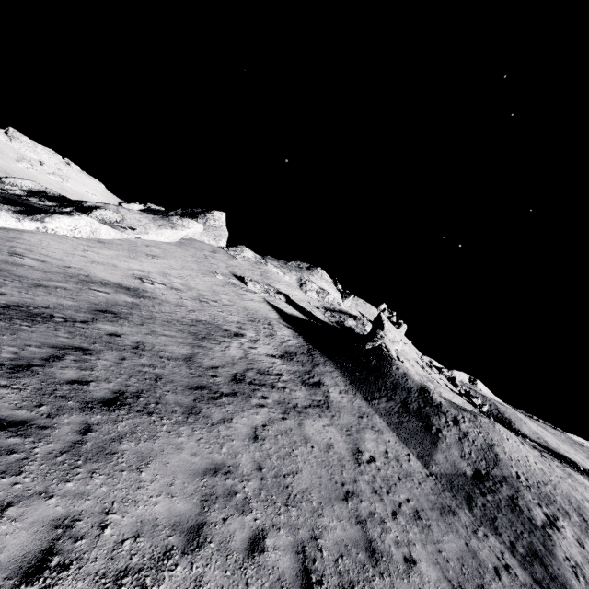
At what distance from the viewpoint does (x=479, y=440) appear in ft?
54.1

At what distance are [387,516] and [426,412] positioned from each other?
10665mm

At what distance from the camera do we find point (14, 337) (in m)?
8.11

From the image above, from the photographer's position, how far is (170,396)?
9.06 meters

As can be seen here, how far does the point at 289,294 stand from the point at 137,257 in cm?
1984

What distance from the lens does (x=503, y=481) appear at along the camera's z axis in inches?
544

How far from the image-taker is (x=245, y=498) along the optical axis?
6.43 metres

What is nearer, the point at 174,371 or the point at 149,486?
the point at 149,486

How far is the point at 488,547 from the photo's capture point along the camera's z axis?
9.09m

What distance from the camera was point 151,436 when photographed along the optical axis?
6.86 meters

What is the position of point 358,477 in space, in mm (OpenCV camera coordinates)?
(2077, 5932, 9562)

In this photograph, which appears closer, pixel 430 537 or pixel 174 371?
pixel 430 537

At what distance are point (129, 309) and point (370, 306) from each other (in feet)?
207

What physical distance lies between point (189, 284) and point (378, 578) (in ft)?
68.3

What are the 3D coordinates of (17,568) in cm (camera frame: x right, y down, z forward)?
(-329, 324, 349)

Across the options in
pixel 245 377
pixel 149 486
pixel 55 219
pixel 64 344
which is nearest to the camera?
pixel 149 486

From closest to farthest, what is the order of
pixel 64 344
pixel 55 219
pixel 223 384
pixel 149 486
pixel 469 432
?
pixel 149 486
pixel 64 344
pixel 223 384
pixel 469 432
pixel 55 219

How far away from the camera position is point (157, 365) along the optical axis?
10.6m

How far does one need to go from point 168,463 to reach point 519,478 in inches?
680

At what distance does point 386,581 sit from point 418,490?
5277 mm

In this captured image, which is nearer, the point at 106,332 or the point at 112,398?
the point at 112,398

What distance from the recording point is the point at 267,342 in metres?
20.5

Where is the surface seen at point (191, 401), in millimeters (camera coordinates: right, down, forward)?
(-3256, 3402, 9344)
